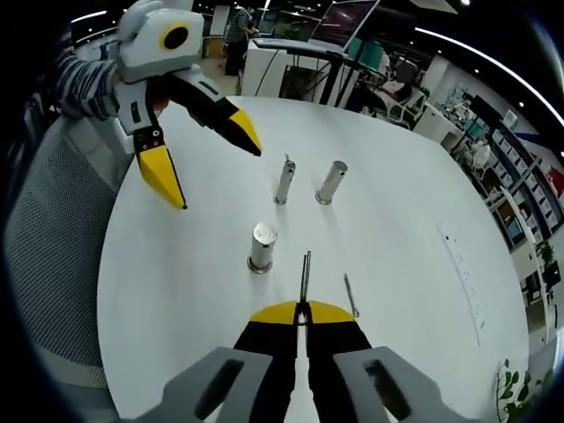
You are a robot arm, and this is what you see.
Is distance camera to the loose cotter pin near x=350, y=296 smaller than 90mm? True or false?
False
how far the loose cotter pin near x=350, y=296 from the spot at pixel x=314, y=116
It's about 426mm.
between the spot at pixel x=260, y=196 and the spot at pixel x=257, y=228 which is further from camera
My answer is the spot at pixel x=260, y=196.
